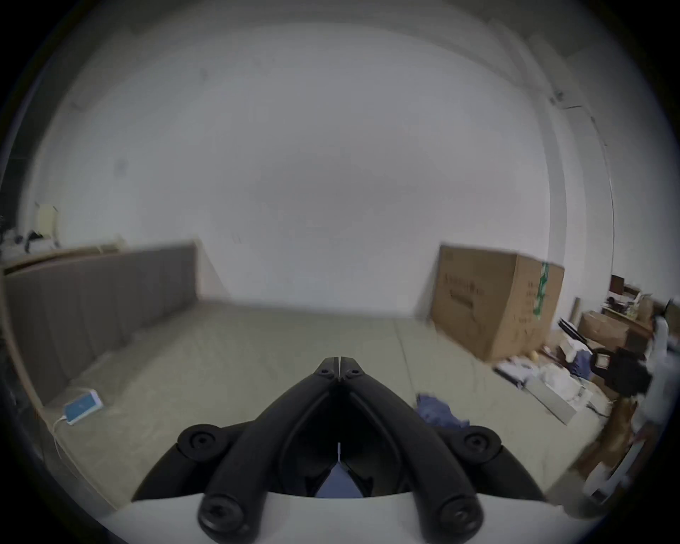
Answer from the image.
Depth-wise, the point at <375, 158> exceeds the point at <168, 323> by 36.0 centimeters.
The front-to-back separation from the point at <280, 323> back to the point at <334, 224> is 16.6 centimeters.
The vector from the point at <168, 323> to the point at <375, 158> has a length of 144.4 centimeters.
